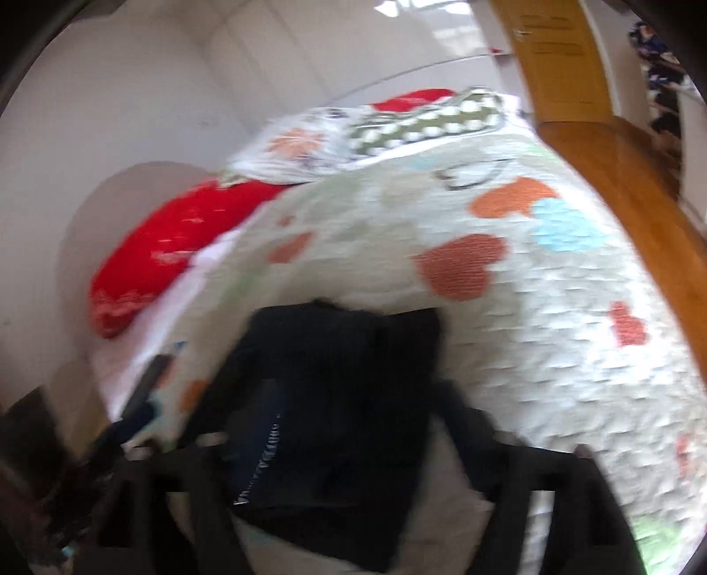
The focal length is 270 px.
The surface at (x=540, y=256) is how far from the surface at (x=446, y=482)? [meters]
about 0.202m
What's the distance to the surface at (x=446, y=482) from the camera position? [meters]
about 0.133m
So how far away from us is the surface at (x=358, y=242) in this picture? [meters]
about 0.359m
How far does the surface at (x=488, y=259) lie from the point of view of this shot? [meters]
about 0.229m
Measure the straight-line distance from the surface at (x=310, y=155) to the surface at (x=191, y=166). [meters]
about 1.513m
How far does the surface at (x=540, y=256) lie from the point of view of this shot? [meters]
about 0.203m
